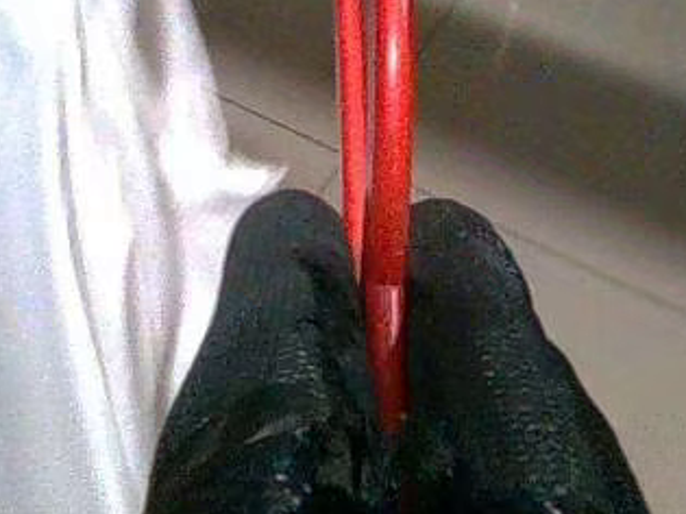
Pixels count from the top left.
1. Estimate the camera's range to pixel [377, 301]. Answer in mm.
Around 80 millimetres.
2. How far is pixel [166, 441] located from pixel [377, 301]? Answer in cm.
Around 2.4 centimetres.
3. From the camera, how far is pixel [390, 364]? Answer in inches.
Around 3.0 inches.
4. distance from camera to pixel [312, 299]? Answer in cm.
Around 7.0 centimetres.
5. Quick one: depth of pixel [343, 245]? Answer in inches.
Around 3.2 inches.
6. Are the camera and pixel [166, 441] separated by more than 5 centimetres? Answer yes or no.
Yes.
